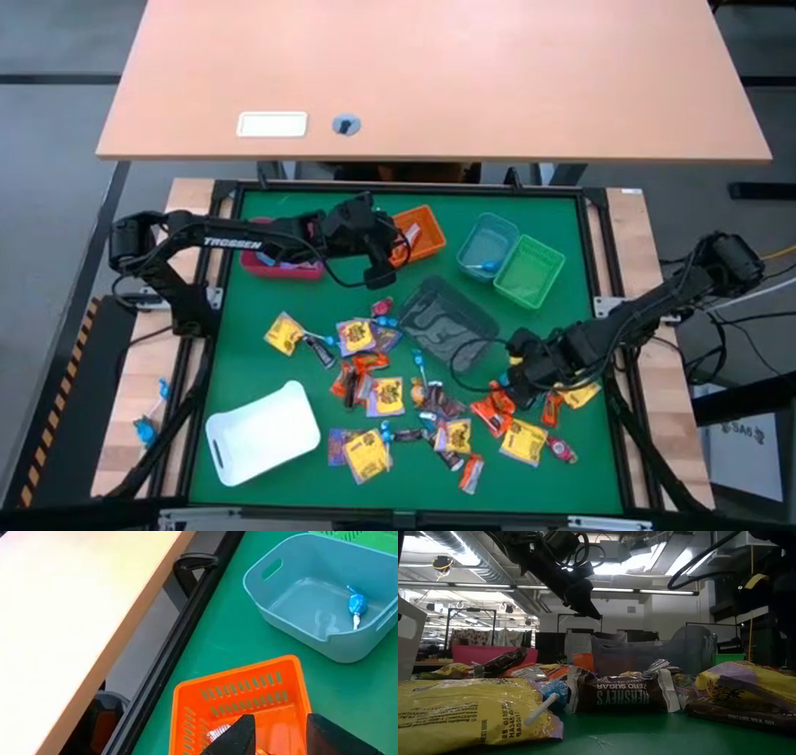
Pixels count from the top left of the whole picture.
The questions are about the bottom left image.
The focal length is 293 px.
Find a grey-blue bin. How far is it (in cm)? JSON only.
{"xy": [332, 599], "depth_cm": 33.6}
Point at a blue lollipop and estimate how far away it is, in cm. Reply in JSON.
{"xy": [355, 605], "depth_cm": 30.4}
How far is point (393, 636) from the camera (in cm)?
28.9
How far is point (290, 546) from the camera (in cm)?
33.7
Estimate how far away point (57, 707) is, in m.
0.355
